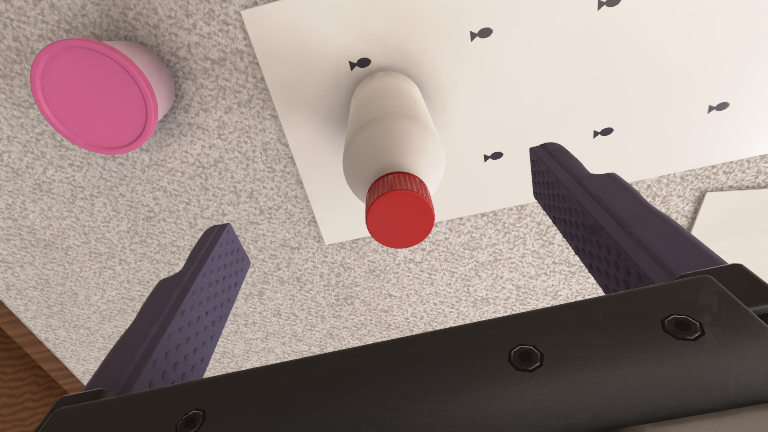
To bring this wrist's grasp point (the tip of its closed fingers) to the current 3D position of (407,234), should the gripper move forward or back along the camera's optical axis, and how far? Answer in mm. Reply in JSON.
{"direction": "forward", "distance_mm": 75}

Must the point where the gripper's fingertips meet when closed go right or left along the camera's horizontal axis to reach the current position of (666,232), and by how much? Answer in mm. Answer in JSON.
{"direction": "right", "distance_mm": 62}

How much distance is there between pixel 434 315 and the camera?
0.562 meters

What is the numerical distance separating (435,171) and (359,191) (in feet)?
0.170

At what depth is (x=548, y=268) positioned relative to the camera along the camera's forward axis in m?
0.526

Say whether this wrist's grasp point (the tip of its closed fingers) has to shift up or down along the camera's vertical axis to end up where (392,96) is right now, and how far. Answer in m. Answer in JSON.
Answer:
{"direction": "up", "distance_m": 0.087}

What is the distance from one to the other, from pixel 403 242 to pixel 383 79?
18.7cm

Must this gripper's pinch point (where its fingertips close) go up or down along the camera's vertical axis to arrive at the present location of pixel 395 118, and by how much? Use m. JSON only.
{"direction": "up", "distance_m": 0.060}

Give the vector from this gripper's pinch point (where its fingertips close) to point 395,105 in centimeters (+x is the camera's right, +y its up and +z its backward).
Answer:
(0.9, 7.5, -13.6)

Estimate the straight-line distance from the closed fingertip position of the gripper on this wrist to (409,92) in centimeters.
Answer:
20.8

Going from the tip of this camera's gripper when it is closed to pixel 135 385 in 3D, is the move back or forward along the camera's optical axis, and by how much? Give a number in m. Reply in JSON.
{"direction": "back", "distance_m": 0.060}

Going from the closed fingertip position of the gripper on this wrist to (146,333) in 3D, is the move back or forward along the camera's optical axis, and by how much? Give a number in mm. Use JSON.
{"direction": "back", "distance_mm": 47}

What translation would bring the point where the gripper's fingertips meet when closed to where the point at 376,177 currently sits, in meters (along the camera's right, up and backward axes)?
(-0.003, 0.020, -0.095)

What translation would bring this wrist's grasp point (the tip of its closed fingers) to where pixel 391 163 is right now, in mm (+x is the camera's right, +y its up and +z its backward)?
(6, 29, -96)

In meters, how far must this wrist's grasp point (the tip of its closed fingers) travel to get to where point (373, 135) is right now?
0.120

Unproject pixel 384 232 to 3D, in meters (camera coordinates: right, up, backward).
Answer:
(0.000, -0.009, -0.227)

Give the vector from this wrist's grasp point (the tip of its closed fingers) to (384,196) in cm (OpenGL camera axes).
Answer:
(0.2, 0.8, -6.3)

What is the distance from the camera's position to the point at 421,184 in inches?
9.10

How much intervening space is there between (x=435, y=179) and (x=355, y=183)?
2.09 inches

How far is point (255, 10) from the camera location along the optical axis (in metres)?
0.366
